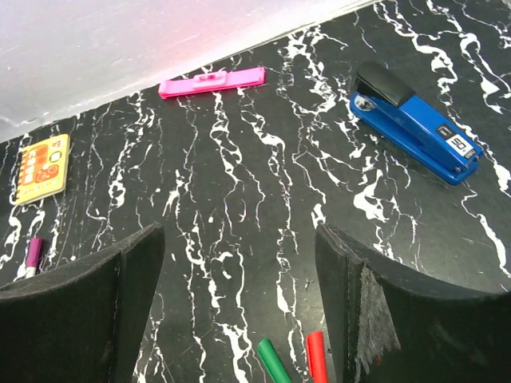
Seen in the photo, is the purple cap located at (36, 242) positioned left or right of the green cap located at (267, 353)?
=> left
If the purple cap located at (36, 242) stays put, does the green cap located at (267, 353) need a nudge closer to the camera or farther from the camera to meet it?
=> farther
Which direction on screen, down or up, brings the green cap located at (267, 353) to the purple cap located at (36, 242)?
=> up
